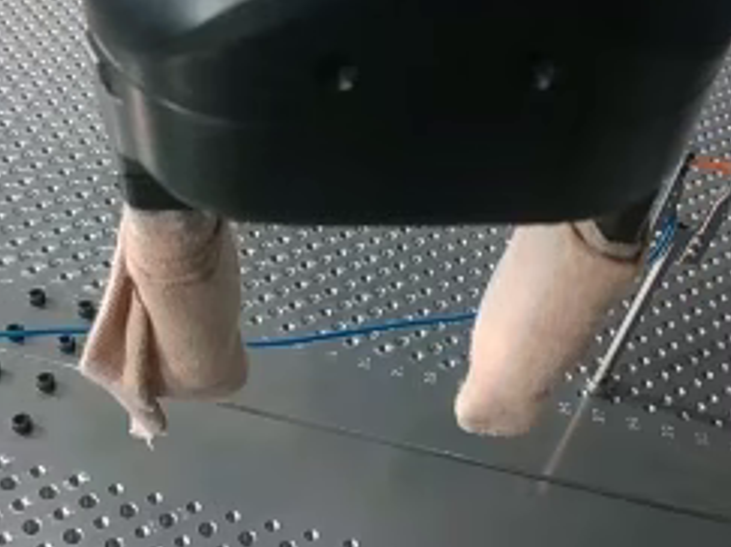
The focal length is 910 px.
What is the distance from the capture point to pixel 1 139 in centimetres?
64.2

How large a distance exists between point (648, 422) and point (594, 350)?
0.196 ft

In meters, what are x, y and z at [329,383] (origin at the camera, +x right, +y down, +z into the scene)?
(-0.021, 0.063, 0.522)

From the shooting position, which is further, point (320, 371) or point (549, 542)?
point (320, 371)

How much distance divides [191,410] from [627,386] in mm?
263

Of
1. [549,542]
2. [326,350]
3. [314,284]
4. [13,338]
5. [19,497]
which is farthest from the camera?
[314,284]

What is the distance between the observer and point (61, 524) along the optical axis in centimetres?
42.3

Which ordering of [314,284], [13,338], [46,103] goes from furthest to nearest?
[46,103] → [314,284] → [13,338]

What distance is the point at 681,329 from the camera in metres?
0.612

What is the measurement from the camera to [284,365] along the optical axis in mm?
526

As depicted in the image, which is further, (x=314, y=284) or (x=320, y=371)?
(x=314, y=284)

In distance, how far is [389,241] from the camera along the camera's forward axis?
0.630 metres

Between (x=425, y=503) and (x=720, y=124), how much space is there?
0.518 m

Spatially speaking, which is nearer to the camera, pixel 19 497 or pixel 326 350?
pixel 19 497

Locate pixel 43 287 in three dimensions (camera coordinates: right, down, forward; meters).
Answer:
(-0.193, 0.008, 0.540)

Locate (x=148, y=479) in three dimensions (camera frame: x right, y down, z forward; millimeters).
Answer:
(-109, 104, 451)

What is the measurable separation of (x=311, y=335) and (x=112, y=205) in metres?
0.173

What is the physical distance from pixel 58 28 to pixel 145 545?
507mm

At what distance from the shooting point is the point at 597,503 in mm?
491

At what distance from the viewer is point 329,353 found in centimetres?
54.0

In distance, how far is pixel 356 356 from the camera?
1.779 ft

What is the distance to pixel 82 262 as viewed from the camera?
22.07 inches

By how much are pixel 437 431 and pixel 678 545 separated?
136mm
